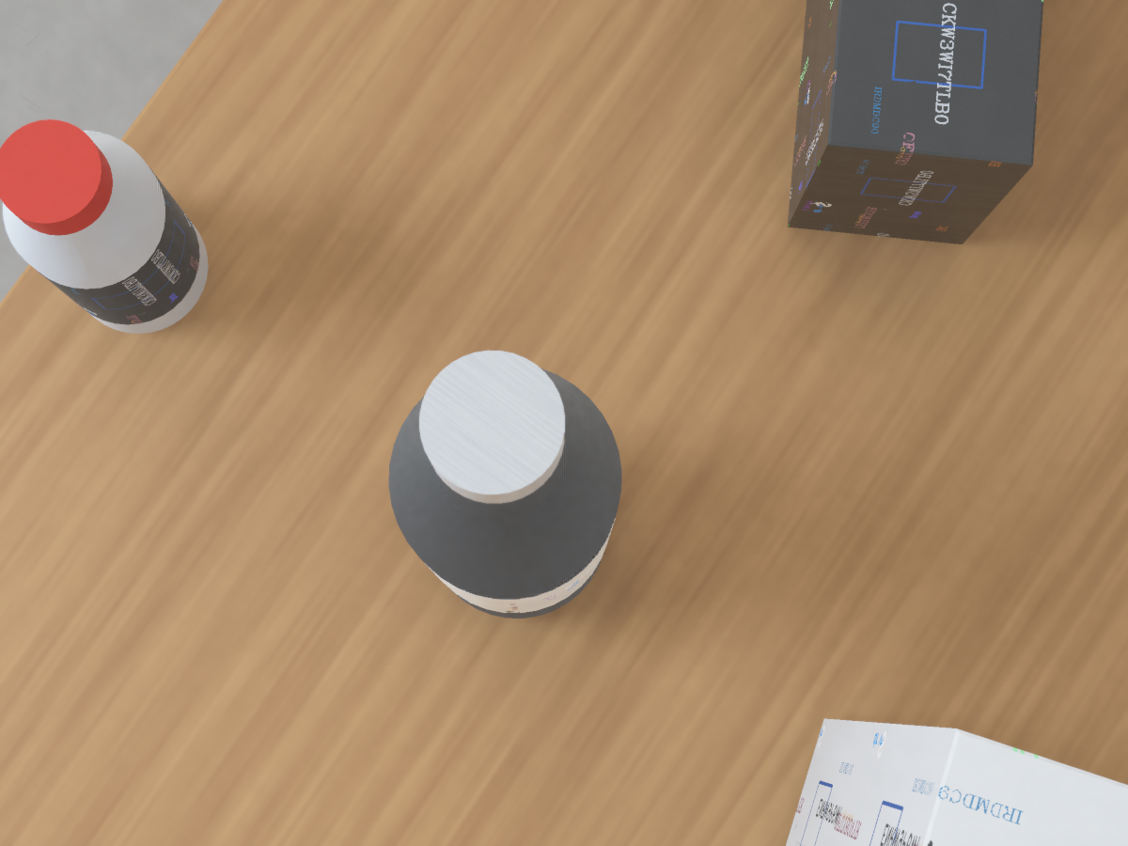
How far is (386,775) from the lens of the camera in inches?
22.89

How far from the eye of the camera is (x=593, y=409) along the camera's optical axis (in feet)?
1.495

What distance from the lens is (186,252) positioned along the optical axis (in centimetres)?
57.3

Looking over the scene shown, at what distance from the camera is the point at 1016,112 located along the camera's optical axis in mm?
519

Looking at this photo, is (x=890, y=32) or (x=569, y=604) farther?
(x=569, y=604)

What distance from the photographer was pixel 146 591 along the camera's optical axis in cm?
59.0

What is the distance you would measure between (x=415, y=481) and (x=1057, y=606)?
0.258 m

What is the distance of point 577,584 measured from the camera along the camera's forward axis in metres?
0.522

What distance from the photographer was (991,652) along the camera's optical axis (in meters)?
0.588

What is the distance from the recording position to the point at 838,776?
0.519 m

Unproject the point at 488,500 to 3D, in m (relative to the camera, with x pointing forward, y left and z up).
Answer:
(0.375, 0.016, -0.016)

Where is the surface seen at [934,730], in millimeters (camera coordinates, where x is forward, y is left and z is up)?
(411, -86, -71)

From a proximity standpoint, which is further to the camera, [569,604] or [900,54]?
[569,604]

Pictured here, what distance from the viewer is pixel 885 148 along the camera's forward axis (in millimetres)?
518

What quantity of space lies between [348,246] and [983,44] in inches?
8.69

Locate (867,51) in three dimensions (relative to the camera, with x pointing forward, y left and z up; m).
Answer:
(0.522, -0.089, 0.109)

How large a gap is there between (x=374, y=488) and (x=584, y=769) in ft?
0.380

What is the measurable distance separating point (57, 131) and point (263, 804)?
226mm

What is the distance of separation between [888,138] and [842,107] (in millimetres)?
16

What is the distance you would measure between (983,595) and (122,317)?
29.7 centimetres
